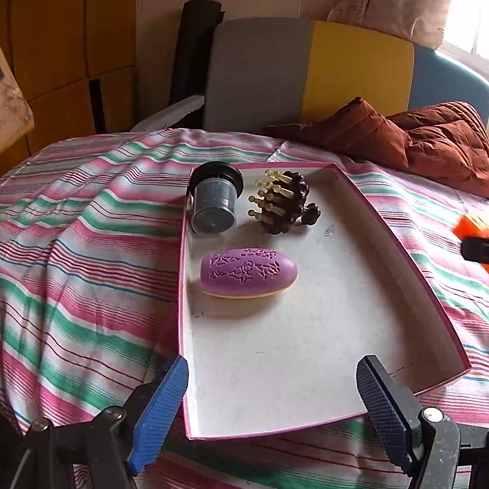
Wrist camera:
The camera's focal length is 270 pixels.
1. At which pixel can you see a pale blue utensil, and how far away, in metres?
not in frame
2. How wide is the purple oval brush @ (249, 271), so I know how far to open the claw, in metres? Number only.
0.038
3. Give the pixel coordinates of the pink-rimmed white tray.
(408, 258)
